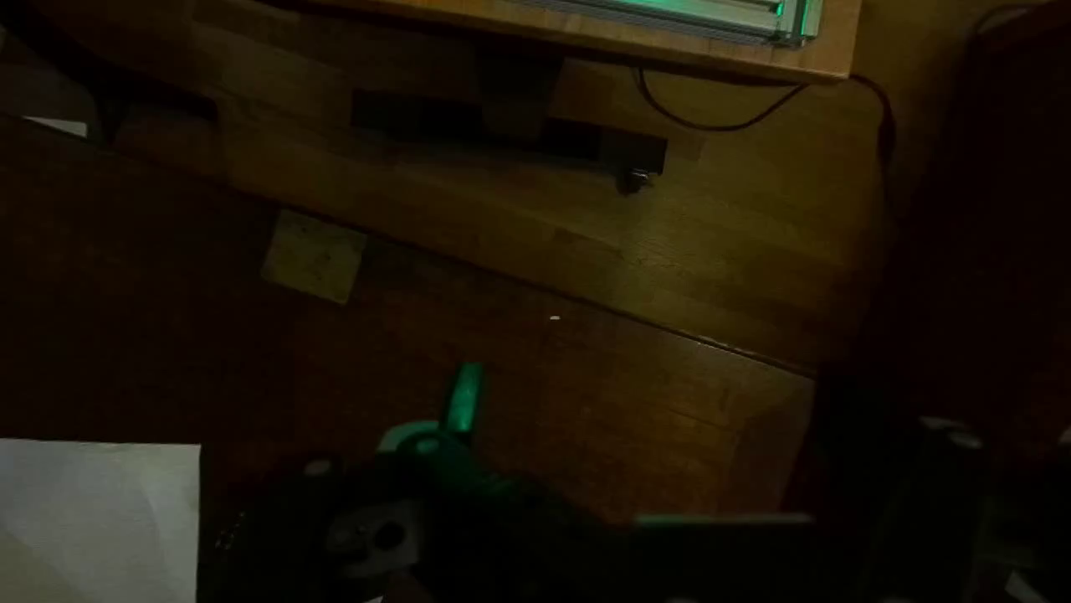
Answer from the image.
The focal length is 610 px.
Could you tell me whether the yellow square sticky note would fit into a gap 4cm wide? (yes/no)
No
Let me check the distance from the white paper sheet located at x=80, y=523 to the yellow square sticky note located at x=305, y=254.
31.6cm
